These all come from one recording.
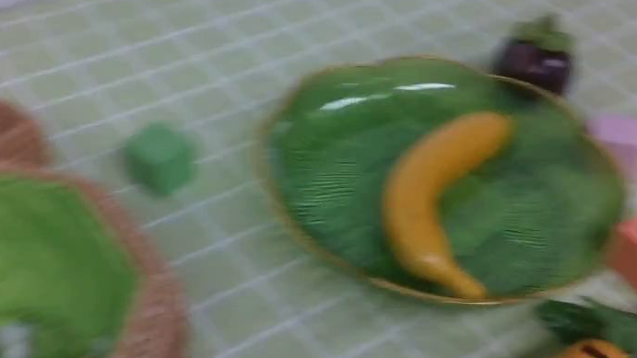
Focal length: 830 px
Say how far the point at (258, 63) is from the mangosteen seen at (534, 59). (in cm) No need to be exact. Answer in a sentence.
The point at (258, 63) and the mangosteen seen at (534, 59) sit about 24 cm from each other.

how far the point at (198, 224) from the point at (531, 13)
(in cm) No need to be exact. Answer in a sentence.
The point at (531, 13) lies at a distance from the point at (198, 224) of about 46 cm.

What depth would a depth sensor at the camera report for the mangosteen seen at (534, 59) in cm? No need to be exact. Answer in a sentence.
Along the camera's viewing axis, the mangosteen seen at (534, 59) is 64 cm out.

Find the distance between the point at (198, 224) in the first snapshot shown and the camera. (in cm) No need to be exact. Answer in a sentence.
The z-distance from the camera to the point at (198, 224) in the first snapshot shown is 58 cm.

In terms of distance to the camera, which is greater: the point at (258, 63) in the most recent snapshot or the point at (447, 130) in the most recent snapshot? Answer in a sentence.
Of the point at (258, 63) in the most recent snapshot and the point at (447, 130) in the most recent snapshot, the one sitting further away is the point at (258, 63) in the most recent snapshot.

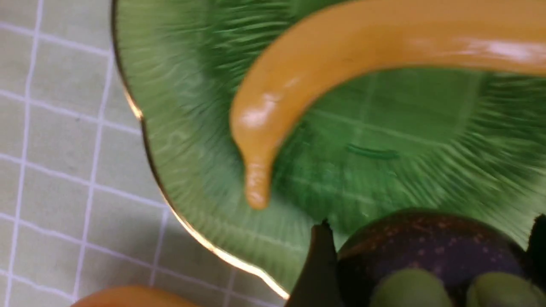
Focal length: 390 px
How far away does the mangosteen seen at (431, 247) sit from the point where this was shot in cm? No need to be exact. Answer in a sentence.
The distance between the lens and the mangosteen seen at (431, 247) is 11 cm.

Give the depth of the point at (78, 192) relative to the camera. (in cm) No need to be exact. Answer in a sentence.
The point at (78, 192) is at a depth of 24 cm.

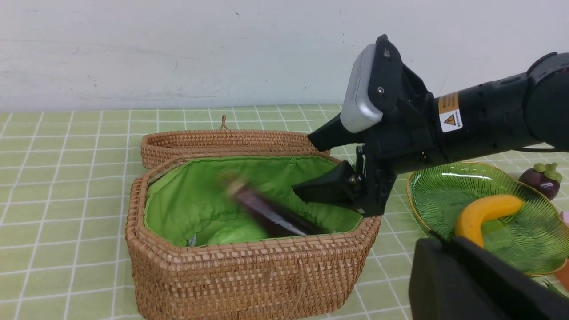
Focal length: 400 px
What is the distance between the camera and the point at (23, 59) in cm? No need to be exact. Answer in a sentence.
Looking through the camera, the point at (23, 59) is about 66 cm away.

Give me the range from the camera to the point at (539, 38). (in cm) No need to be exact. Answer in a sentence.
The photo places the point at (539, 38) at a depth of 92 cm.

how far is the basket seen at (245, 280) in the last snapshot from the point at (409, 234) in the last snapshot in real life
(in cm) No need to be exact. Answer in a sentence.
The point at (409, 234) in the last snapshot and the basket seen at (245, 280) in the last snapshot sit about 32 cm from each other.

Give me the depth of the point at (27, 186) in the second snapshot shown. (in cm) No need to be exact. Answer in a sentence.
The camera's distance to the point at (27, 186) in the second snapshot shown comes out to 24 cm.

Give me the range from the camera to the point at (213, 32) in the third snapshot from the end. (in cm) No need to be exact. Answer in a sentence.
The distance from the camera to the point at (213, 32) in the third snapshot from the end is 78 cm.

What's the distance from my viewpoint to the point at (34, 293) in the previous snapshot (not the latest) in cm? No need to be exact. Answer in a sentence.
The point at (34, 293) in the previous snapshot (not the latest) lies at roughly 25 cm from the camera.

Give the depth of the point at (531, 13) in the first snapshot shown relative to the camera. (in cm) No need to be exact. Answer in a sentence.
Measured from the camera, the point at (531, 13) in the first snapshot shown is 87 cm away.

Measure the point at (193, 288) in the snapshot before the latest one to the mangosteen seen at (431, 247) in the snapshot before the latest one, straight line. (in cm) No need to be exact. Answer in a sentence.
The direct distance between the point at (193, 288) in the snapshot before the latest one and the mangosteen seen at (431, 247) in the snapshot before the latest one works out to 16 cm.

